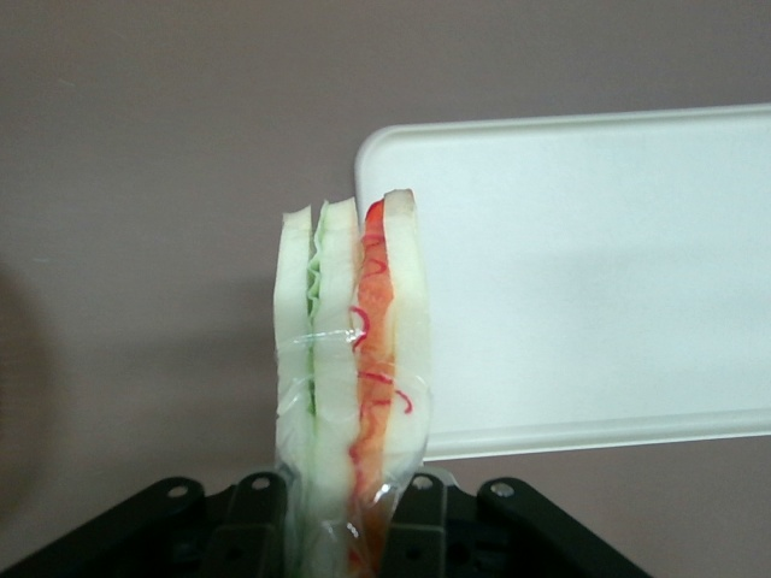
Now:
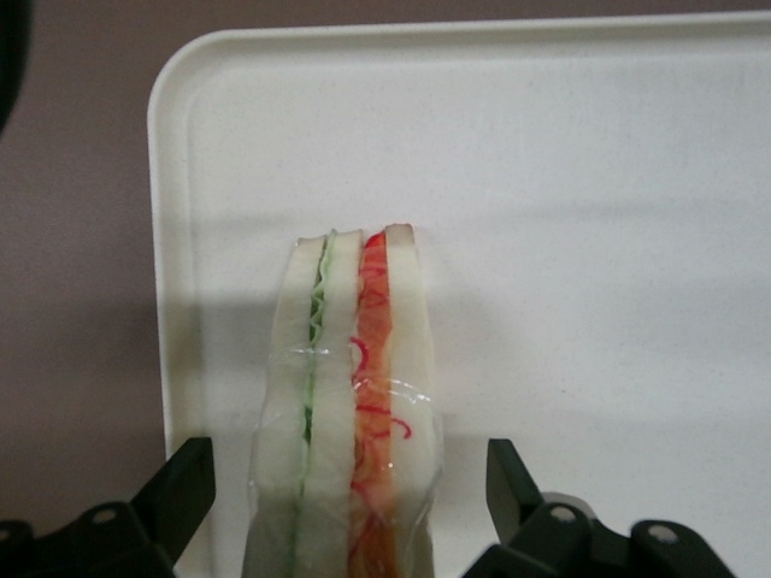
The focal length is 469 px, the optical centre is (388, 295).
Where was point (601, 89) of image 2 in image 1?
[579, 147]
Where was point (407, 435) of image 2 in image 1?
moved
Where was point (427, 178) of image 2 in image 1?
[494, 194]
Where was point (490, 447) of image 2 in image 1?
on the gripper
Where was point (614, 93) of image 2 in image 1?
[586, 149]
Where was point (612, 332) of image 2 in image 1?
[590, 269]
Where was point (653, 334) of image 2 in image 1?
[610, 269]
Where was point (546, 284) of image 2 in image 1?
[556, 246]
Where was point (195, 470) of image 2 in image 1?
on the gripper
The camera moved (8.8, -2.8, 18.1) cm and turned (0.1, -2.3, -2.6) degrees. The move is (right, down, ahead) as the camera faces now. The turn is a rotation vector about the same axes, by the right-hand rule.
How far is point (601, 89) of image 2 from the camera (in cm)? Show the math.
Same point in image 1: (579, 147)
Lens distortion: small
Without the rotation = (579, 147) rotated by (-0.1, 2.3, 2.6) degrees = (608, 155)
Disparity in y = 155 - 89 = 66 px
Pixels from centre = 155 - 295 = -140 px
Depth = (focal length × move down - pixels from centre × move ahead) / disparity = (469 × (-2.8) - (-140) × 18.1) / 66 = (-1313.2 - (-2534)) / 66 = 1220.8 / 66 = 18.5 cm
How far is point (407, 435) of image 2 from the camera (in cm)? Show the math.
Same point in image 1: it moved, so can't triangulate
Depth by eye ≈ 13.1 cm
